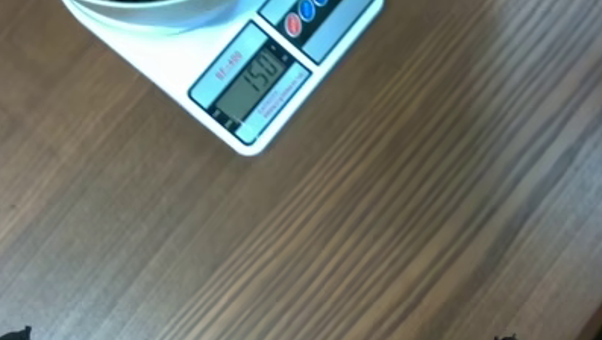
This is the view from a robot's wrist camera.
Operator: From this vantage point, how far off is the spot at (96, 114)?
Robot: It's roughly 33.7 cm from the lens.
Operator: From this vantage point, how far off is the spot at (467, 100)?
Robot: It's roughly 35.9 cm from the lens.
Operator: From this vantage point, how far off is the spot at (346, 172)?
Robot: It's roughly 34.5 cm from the lens.
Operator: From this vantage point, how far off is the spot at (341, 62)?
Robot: It's roughly 35.4 cm from the lens.
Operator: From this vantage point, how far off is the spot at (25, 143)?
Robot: It's roughly 33.1 cm from the lens.
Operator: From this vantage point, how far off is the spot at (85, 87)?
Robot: It's roughly 33.9 cm from the lens.
